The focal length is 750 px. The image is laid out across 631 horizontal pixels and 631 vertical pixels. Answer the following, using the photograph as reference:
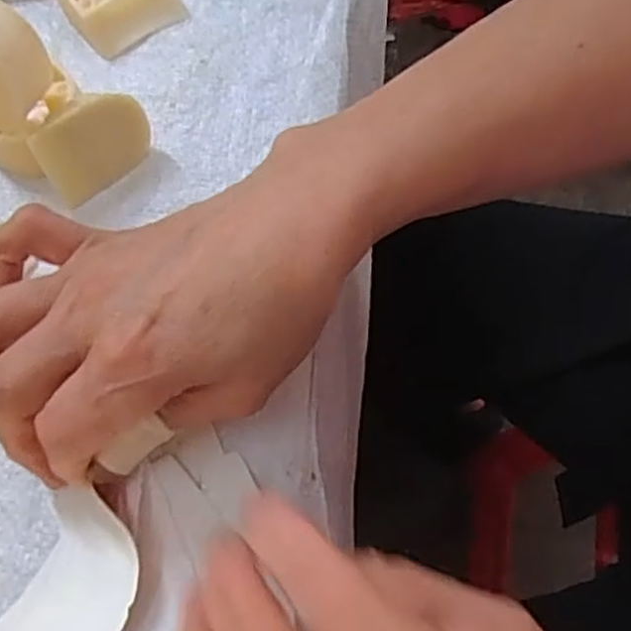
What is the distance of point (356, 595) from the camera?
0.172m

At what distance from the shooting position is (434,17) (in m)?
1.242

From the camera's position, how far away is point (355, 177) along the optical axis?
8.92 inches

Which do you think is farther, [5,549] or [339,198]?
[5,549]

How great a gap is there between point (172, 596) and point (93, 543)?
0.032 meters

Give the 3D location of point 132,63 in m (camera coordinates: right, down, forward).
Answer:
(-0.083, -0.113, 0.335)

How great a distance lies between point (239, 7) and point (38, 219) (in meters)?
0.158

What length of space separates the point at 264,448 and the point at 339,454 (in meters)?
0.055

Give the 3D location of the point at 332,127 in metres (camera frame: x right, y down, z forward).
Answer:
(0.005, -0.061, 0.244)

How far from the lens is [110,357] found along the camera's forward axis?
0.207 meters

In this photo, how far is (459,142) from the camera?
23.5 centimetres

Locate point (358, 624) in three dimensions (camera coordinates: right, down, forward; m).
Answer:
(0.009, 0.068, 0.167)

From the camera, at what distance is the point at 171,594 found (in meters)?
0.239

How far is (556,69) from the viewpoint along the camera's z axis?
242mm

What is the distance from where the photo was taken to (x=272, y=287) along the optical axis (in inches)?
8.63

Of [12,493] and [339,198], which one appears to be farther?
[12,493]

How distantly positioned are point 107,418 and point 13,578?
8.3 centimetres

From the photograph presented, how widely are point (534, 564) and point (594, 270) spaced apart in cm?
51.9

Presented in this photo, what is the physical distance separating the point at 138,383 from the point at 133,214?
0.117 m

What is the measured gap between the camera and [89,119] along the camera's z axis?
28.9cm
